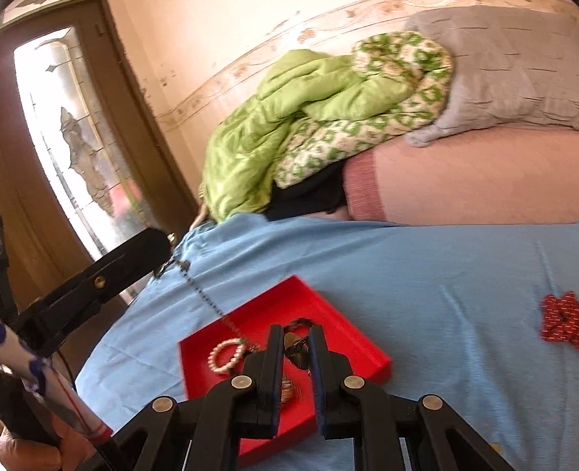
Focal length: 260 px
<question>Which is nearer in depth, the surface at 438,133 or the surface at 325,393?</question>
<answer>the surface at 325,393</answer>
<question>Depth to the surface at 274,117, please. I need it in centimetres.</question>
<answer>about 62.6 centimetres</answer>
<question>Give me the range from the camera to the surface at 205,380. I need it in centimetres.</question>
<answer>about 32.1 centimetres</answer>
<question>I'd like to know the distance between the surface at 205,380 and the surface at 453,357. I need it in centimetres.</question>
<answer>about 34.0 centimetres</answer>
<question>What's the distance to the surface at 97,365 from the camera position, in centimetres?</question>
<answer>about 41.6 centimetres</answer>
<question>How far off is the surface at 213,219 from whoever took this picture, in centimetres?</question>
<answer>about 88.1 centimetres</answer>
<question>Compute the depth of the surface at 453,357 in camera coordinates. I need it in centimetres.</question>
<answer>about 22.5 centimetres</answer>
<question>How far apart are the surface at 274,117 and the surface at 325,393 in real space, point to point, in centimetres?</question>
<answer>about 66.6 centimetres</answer>
